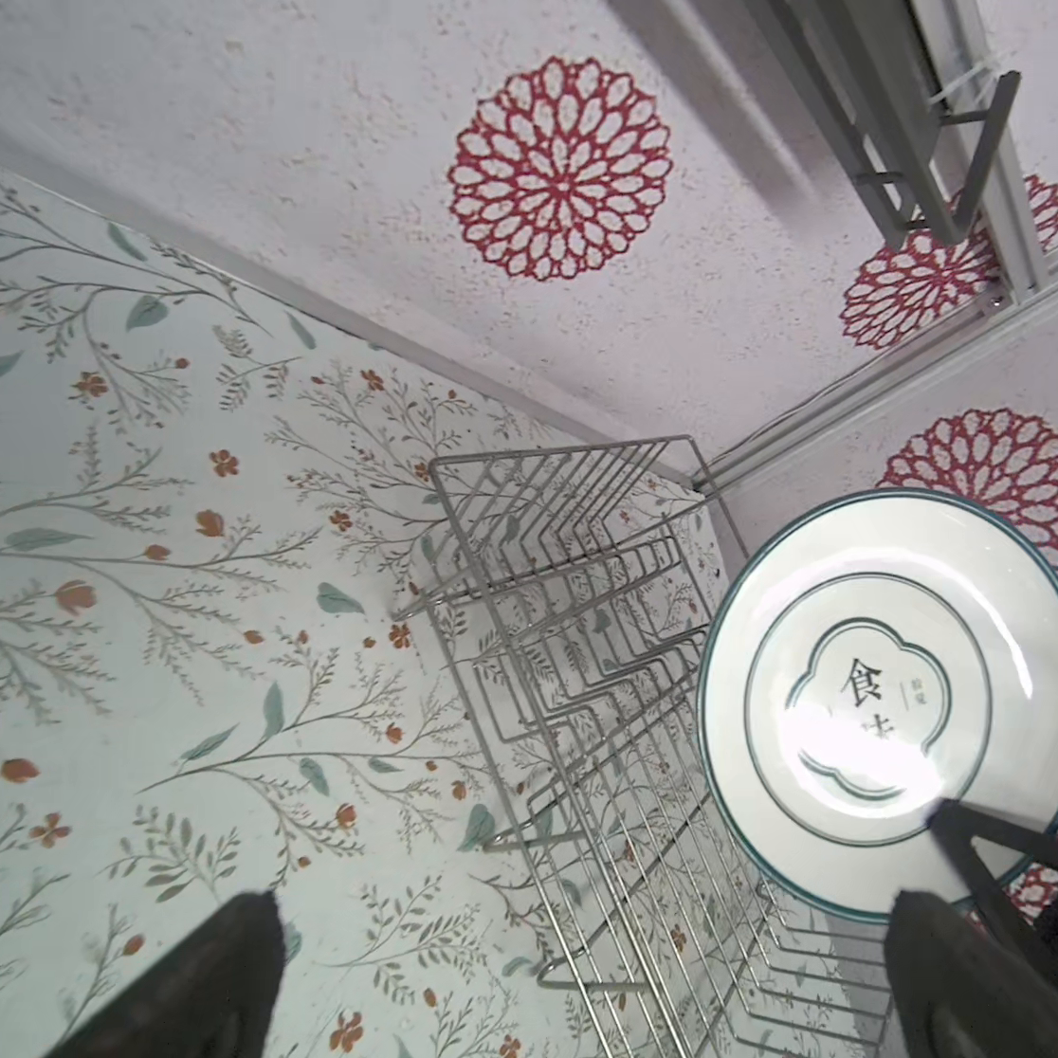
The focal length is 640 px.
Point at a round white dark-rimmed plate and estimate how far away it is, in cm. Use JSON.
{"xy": [895, 665], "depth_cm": 29.1}
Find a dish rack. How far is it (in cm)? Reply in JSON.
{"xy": [730, 989], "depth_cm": 51.7}
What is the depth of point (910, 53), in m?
0.387
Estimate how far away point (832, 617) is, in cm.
28.7
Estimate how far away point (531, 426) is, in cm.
62.7
